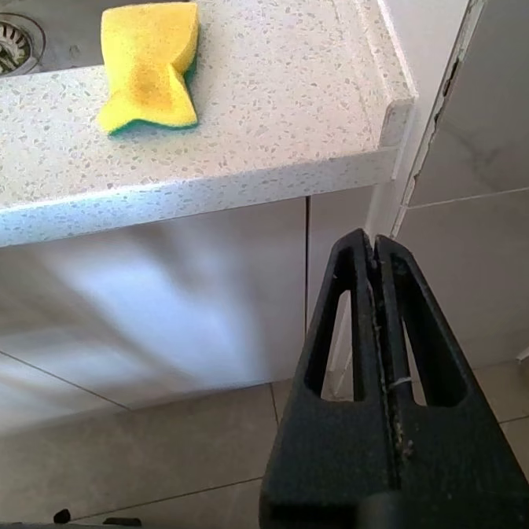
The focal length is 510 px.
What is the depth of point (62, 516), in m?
1.03
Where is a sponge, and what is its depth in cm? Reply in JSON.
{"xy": [148, 66], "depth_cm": 31.5}
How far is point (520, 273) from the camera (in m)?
0.59
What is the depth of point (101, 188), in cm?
30.4
